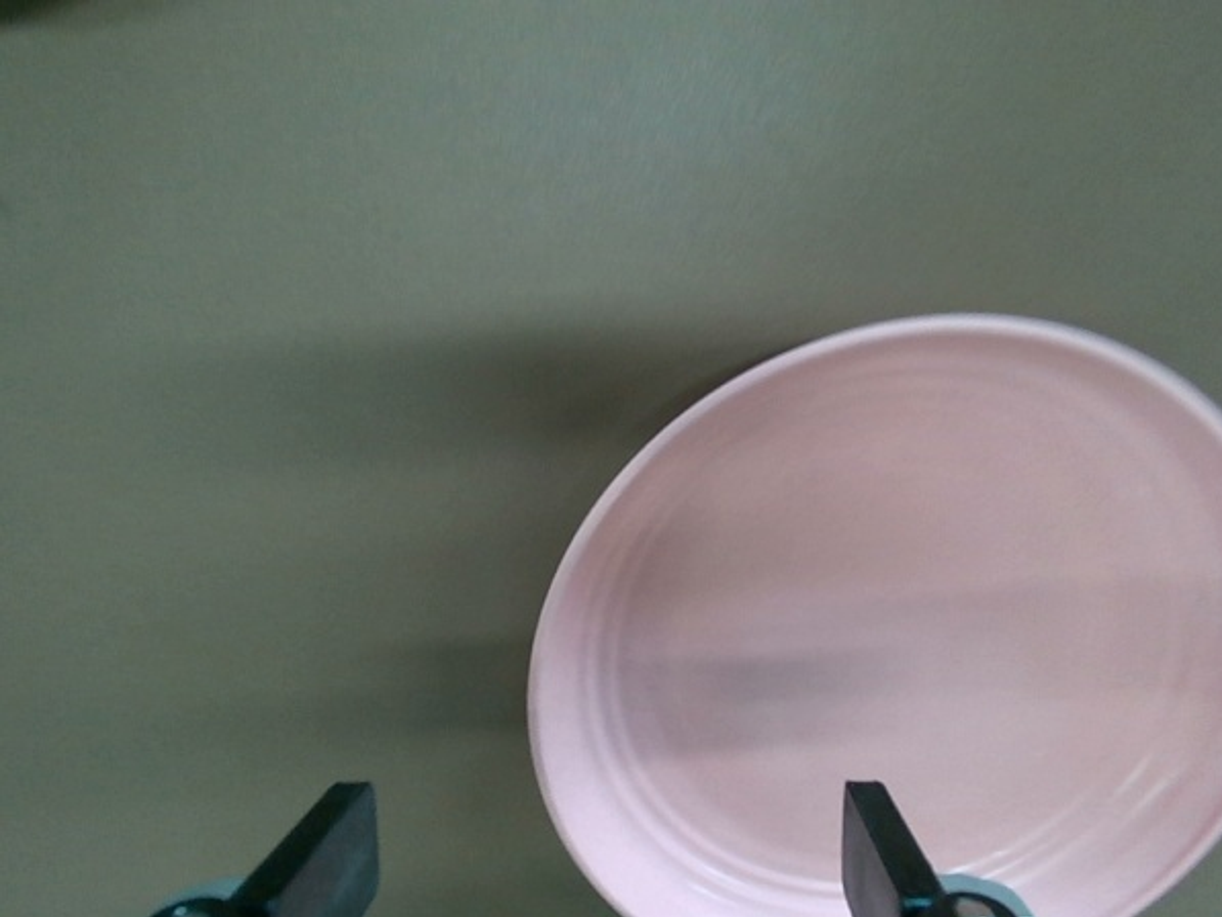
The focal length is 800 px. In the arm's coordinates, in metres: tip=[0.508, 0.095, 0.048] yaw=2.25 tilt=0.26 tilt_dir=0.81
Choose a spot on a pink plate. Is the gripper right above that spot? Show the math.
Pink plate: at (967, 561)
Where the gripper would land: (615, 673)
Error right in the picture: about 0.095 m
Error up in the picture: about 0.025 m
Picture right, in the arm's axes = (cos(yaw), sin(yaw)) = (cos(2.25), sin(2.25)) = (-0.628, 0.778)
Picture up, in the arm's axes = (-sin(yaw), cos(yaw)) = (-0.778, -0.628)
Move = error right * picture right + error up * picture up = 0.095 * (-0.628, 0.778) + 0.025 * (-0.778, -0.628) = (-0.079, 0.058) m
New position = tip + move = (0.508, 0.095) + (-0.079, 0.058) = (0.429, 0.153) m
Length of the move = sqrt((-0.079)^2 + 0.058^2) = 0.098 m
Lined up (within 0.02 m)? 0.098 >= 0.02, so no
